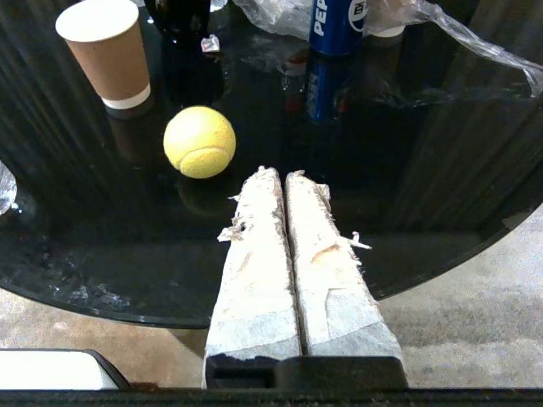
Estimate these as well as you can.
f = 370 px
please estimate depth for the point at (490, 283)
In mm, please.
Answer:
740 mm from the camera.
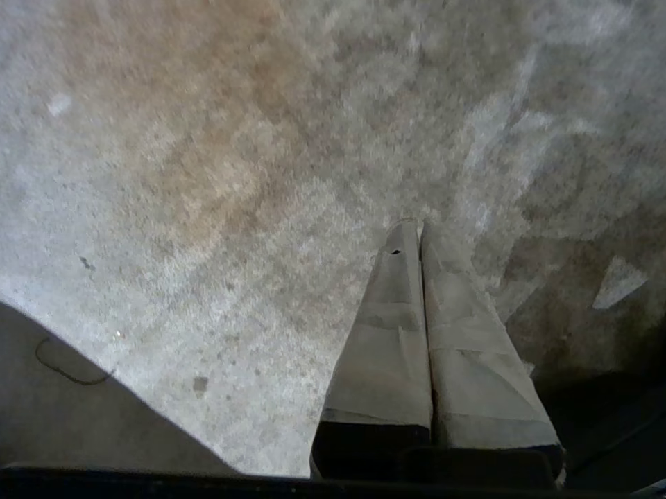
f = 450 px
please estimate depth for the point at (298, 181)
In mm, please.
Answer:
469 mm from the camera.
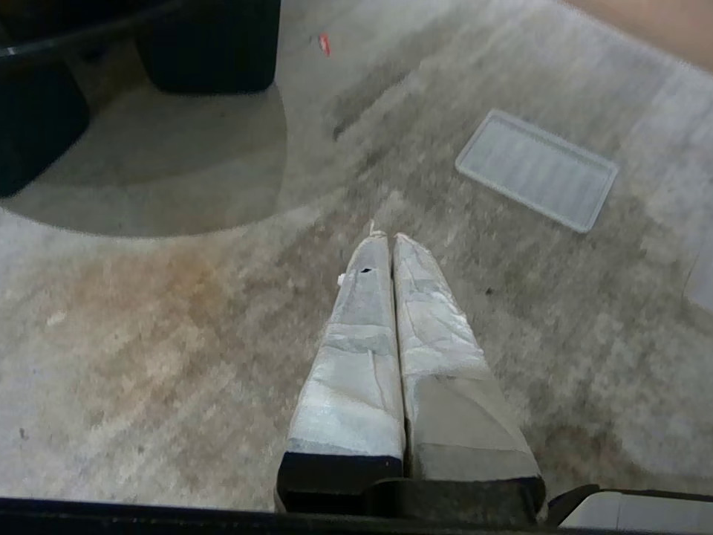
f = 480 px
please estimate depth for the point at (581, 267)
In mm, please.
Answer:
815 mm from the camera.
